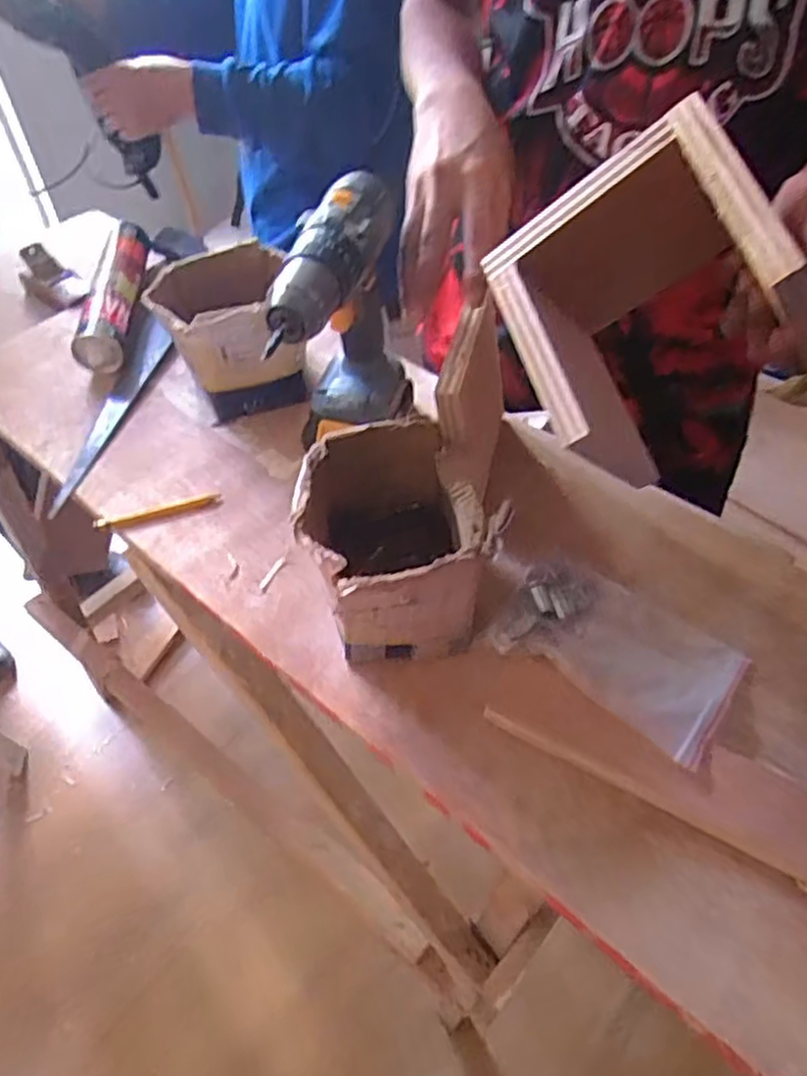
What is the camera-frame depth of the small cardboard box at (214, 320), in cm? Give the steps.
Opposite edges: (204, 251), (251, 415)
Physical span across the view ≈ 16.3 cm
Span in pixels = √((251 - 204)² + (415 - 251)²) = 171 px
Focal length ≈ 700 px
Depth = focal length · physical span / span in pixels = 700 · 16.3 / 171 = 66.7 cm
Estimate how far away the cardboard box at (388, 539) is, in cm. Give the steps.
Opposite edges: (405, 418), (403, 658)
Physical span across the view ≈ 17.4 cm
Span in pixels = √((405 - 403)² + (658 - 418)²) = 240 px
Depth = focal length · physical span / span in pixels = 700 · 17.4 / 240 = 50.7 cm
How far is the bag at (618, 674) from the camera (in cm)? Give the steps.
Opposite edges: (492, 565), (731, 702)
Physical span across the view ≈ 19.7 cm
Span in pixels = √((731 - 492)² + (702 - 565)²) = 275 px
Depth = focal length · physical span / span in pixels = 700 · 19.7 / 275 = 50.1 cm
